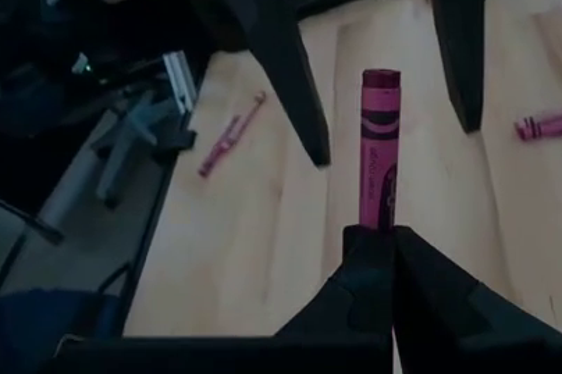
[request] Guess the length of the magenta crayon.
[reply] 3.5 centimeters.
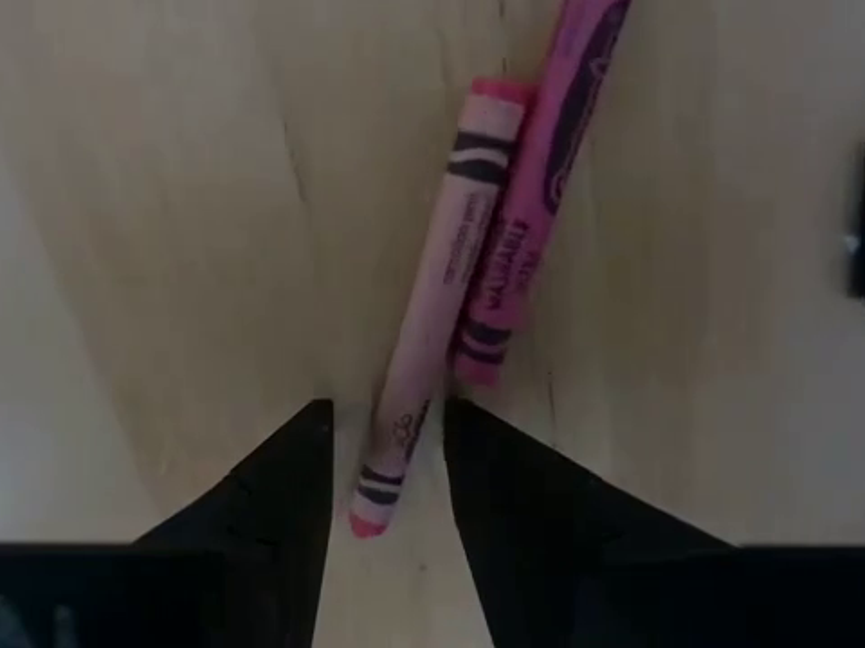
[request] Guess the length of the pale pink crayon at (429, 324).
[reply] 8.8 centimeters.
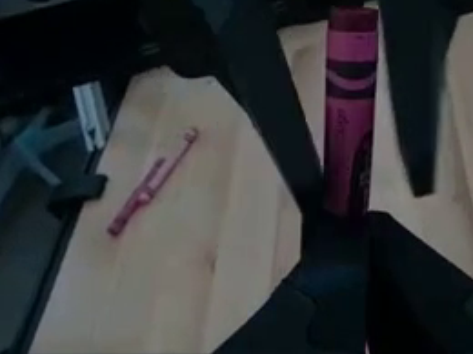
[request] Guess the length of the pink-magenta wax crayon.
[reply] 3.5 centimeters.
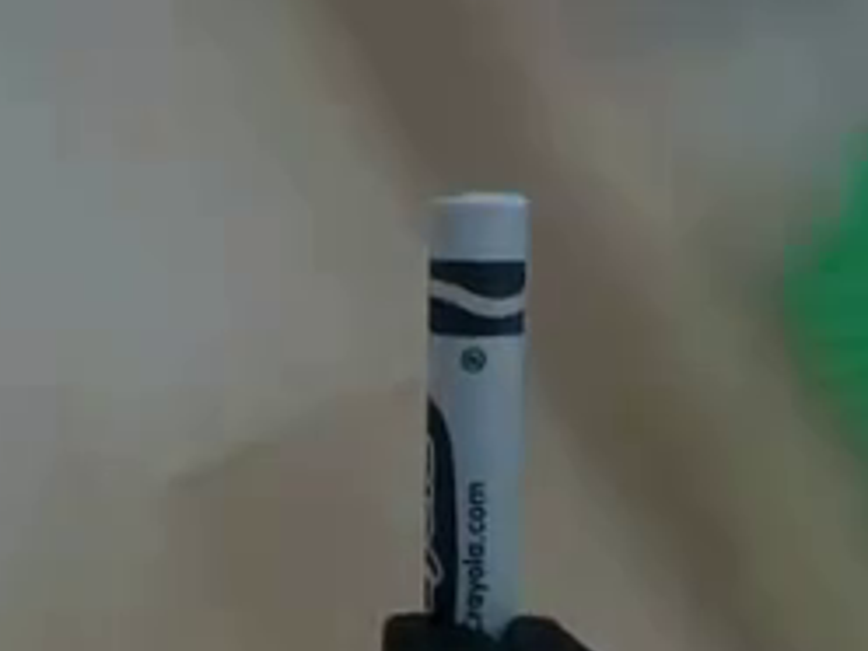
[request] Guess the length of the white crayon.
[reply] 3.7 centimeters.
